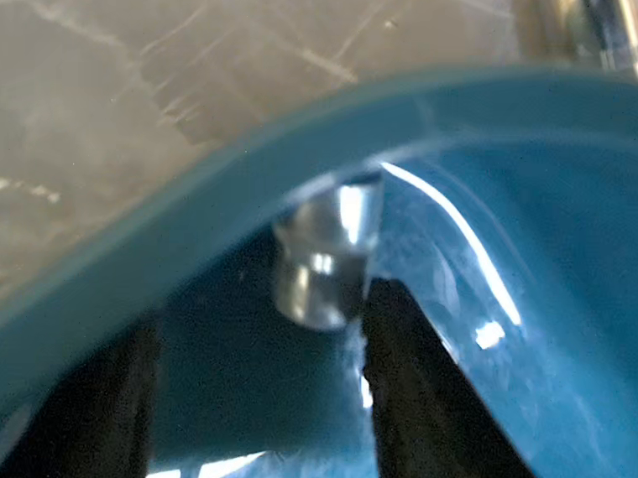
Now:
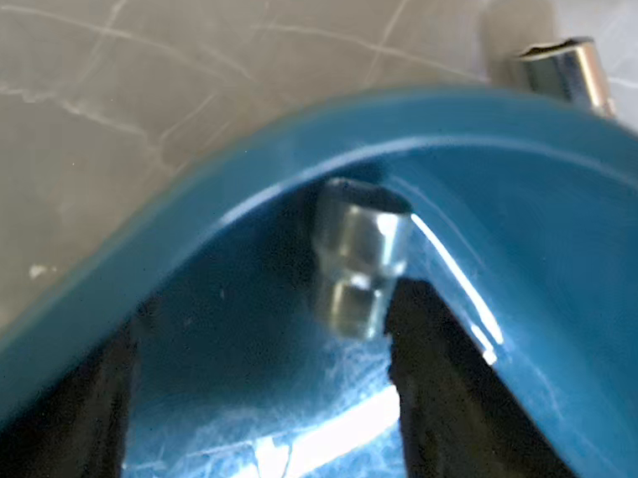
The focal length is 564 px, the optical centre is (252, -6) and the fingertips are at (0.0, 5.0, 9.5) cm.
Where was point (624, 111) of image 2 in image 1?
out of view
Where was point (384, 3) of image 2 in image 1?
out of view
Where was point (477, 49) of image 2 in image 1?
out of view
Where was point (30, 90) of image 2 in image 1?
out of view
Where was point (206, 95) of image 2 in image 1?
[194, 10]
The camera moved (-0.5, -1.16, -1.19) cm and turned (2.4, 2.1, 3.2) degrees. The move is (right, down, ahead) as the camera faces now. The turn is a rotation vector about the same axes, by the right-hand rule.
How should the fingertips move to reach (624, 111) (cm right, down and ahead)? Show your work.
Same point in image 1: out of view, so can't triangulate
Estimated depth ~ 12.8 cm
Right of the camera ~ 8.5 cm
Down from the camera ~ 2.5 cm
From the fingertips = (right, down, depth) - fingertips = (8.5, 2.5, 12.8) - (0.0, 5.0, 9.5) = (8.5, -2.5, 3.3) cm
Is that point where the fingertips would close? no
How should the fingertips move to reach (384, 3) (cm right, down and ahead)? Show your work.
Same point in image 1: out of view, so can't triangulate
Estimated depth ~ 12.3 cm
Right of the camera = (x - centre x) * depth / focal length = (384 - 252) * 12.3 / 564 = 2.9 cm
Down from the camera = (y - centre y) * depth / focal length = (3 - (-6)) * 12.3 / 564 = 0.2 cm
From the fingertips = (right, down, depth) - fingertips = (2.9, 0.2, 12.3) - (0.0, 5.0, 9.5) = (2.9, -4.8, 2.8) cm
Is that point where the fingertips would close? no
